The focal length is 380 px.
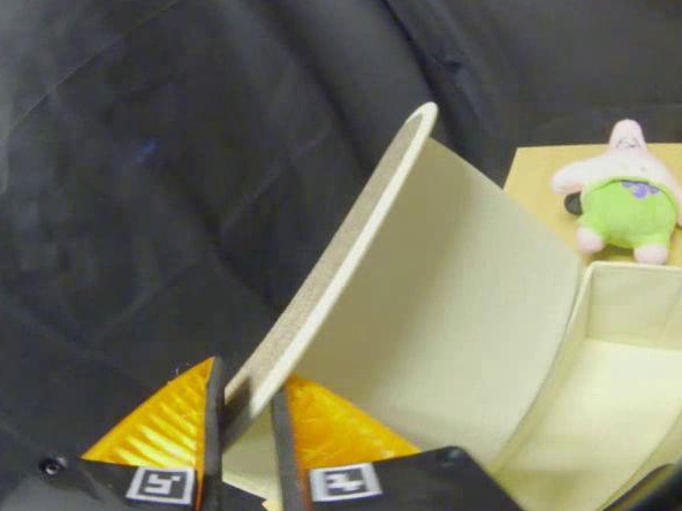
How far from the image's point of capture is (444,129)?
0.759 meters

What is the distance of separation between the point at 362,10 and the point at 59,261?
0.743 m

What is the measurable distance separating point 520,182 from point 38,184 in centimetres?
78.7

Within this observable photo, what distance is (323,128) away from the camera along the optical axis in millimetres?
630

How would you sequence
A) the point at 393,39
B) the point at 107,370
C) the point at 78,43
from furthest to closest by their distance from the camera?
the point at 393,39
the point at 107,370
the point at 78,43

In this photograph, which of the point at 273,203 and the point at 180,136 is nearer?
the point at 180,136

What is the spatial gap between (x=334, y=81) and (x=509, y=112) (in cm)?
38.5

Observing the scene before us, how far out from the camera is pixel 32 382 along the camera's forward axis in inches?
18.35

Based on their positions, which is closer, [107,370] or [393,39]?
[107,370]

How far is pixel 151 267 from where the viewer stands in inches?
21.09

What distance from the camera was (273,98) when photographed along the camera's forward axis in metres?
0.570

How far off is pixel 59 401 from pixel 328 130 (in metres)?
0.756

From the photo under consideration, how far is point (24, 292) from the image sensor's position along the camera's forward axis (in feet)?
1.431

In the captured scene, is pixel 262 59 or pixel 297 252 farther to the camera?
pixel 297 252

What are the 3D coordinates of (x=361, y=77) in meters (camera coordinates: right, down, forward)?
(0.054, -0.376, 0.638)

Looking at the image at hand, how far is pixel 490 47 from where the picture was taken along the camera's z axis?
23.61 inches

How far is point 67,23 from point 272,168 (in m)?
0.452

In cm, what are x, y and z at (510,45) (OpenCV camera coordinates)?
(36.4, -43.9, 57.4)

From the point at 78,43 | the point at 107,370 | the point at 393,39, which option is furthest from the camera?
the point at 393,39

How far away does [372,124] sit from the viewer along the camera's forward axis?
682mm

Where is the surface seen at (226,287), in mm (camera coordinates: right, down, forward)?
(-188, 63, 608)

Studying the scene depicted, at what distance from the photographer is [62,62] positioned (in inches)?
14.91

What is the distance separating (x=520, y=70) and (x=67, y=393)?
3.615 ft
